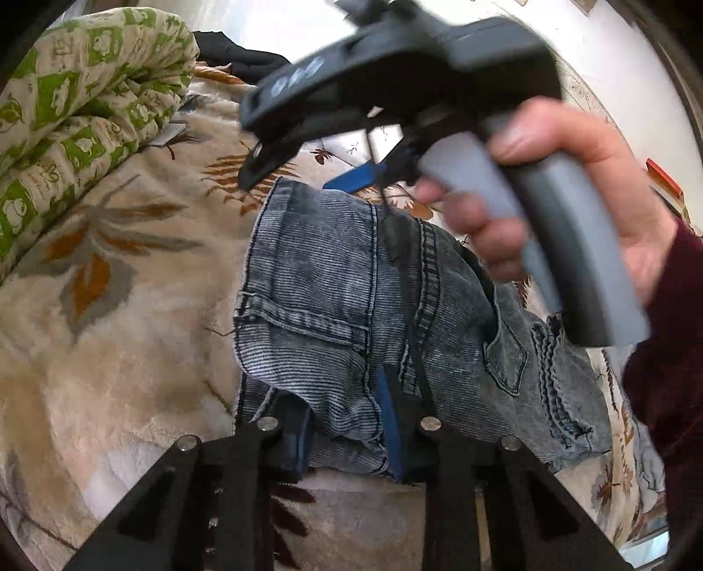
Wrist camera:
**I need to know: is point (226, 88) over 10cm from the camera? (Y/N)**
Y.

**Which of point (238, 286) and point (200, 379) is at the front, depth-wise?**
Point (200, 379).

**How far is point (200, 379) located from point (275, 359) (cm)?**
4.9cm.

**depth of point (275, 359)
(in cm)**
9.6cm.

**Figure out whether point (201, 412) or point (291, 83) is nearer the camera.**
Point (291, 83).

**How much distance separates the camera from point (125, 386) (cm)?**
8.4cm.

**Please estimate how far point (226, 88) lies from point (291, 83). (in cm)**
36.4cm.

